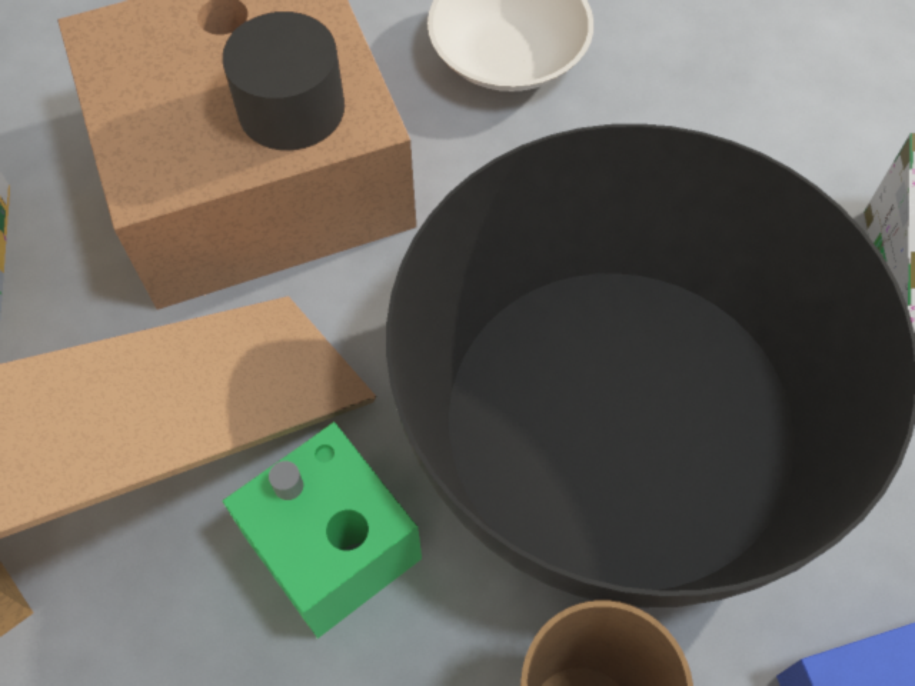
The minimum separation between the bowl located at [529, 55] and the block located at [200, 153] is 0.047 meters.
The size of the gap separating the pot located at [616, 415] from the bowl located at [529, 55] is 0.098 meters.
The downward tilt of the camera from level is 63°.
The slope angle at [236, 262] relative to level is 90°.
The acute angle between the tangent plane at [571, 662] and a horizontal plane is 84°.
